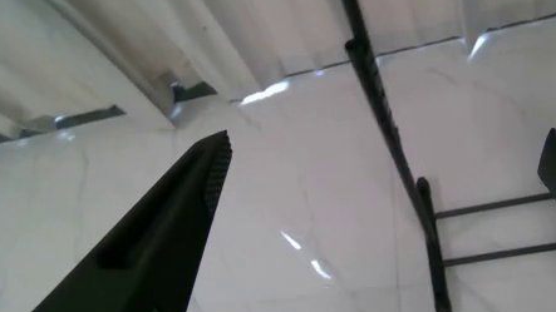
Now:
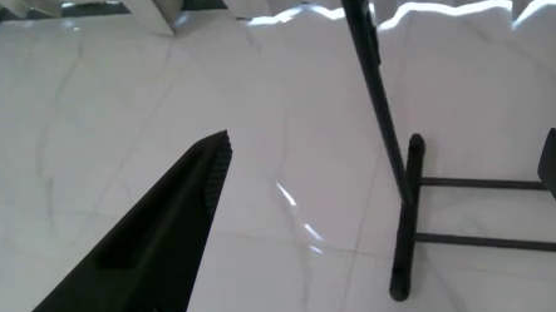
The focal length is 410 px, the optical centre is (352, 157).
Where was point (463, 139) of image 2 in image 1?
[459, 171]
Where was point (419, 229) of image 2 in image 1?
[445, 256]
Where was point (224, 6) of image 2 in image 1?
[213, 92]
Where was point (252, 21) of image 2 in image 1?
[245, 101]
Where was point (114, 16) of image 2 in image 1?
[108, 120]
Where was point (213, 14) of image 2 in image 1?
[205, 101]
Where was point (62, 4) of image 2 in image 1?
[55, 118]
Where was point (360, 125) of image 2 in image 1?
[369, 177]
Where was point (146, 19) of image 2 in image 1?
[144, 118]
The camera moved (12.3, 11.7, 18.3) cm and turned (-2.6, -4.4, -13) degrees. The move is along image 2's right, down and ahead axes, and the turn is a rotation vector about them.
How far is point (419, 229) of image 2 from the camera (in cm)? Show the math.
Same point in image 1: (445, 256)
Lens distortion: small
Corrected for the turn = (445, 256) rotated by (2.6, 4.4, 13) degrees = (454, 260)
Parallax in x = 454 − 419 = 35 px
Pixels from centre = 454 − 352 = 102 px
Depth = (focal length × move right − pixels from centre × move ahead) / parallax = (410 × 12.3 − 102 × 18.3) / 35 = (5043 − 1866.6) / 35 = 3176.4 / 35 = 90.8 cm
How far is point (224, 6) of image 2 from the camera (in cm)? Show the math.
Same point in image 1: (213, 92)
Lens distortion: small
Corrected for the turn = (213, 92) rotated by (2.6, 4.4, 13) degrees = (266, 49)
Parallax in y = 49 − 6 = 43 px
Pixels from centre = 49 − 157 = -108 px
Depth = (focal length × move down − pixels from centre × move ahead) / parallax = (410 × 11.7 − (-108) × 18.3) / 43 = (4797 − (-1976.4)) / 43 = 6773.4 / 43 = 157.5 cm
